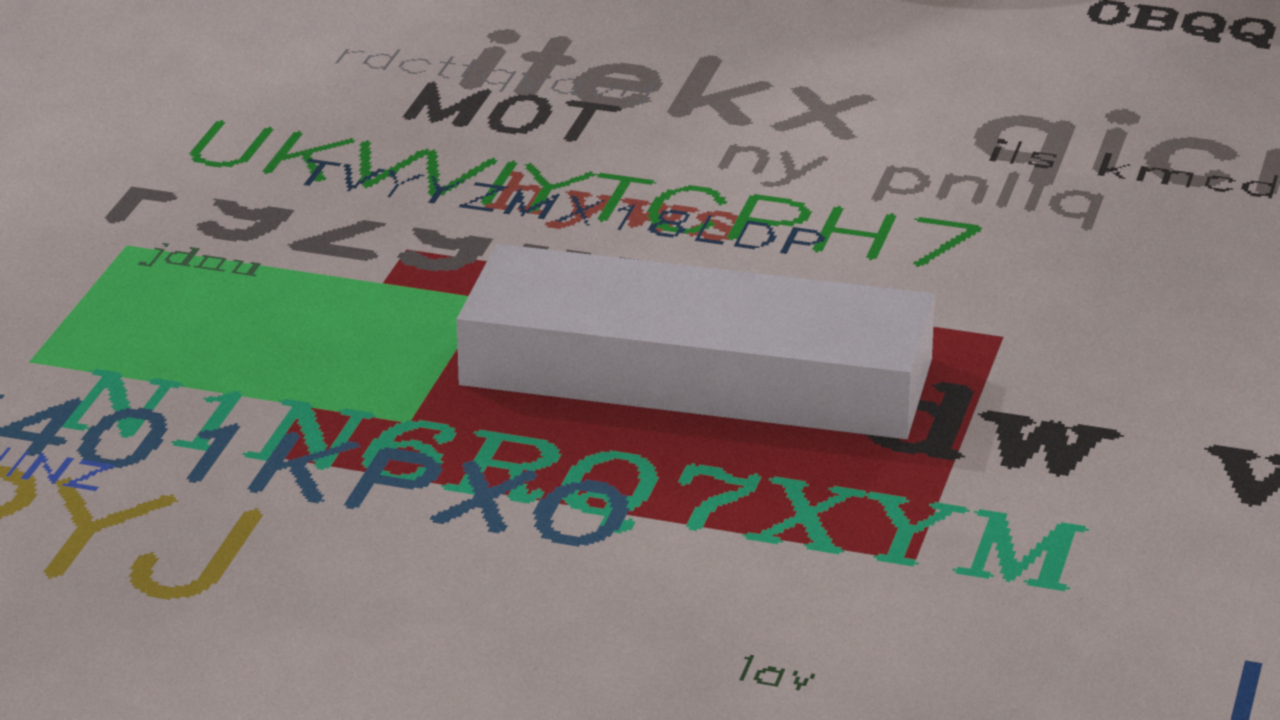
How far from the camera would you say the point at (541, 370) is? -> 66.6 cm.
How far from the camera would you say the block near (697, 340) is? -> 65.7 cm.
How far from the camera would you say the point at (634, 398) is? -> 66.4 cm.
